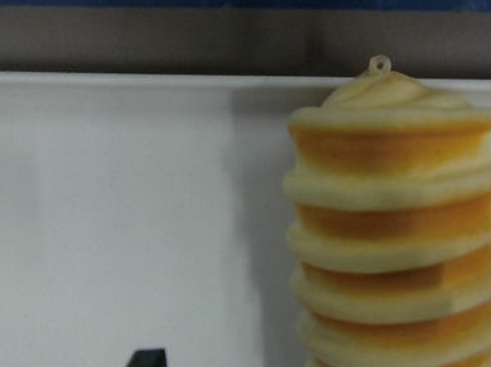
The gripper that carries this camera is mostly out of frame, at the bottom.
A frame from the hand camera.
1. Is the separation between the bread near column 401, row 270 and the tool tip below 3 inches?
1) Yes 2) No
1) Yes
